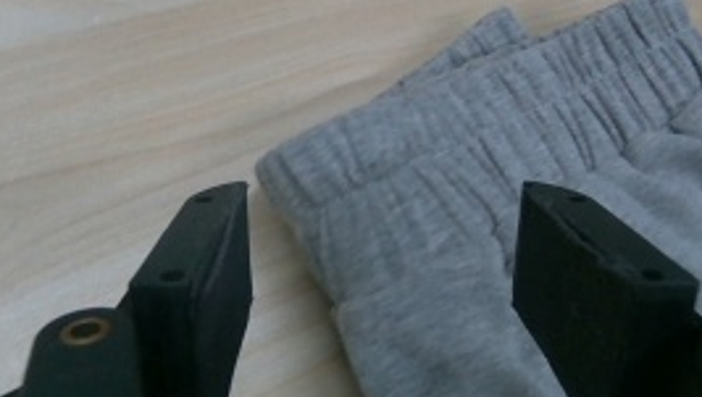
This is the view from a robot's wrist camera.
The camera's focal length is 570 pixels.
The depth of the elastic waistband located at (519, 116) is 6.7 inches.
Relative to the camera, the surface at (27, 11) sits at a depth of 6.6 inches.
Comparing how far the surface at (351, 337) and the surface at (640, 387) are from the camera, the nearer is the surface at (640, 387).
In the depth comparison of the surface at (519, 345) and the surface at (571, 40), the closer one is the surface at (519, 345).
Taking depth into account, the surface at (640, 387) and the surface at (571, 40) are 5.7 inches apart.
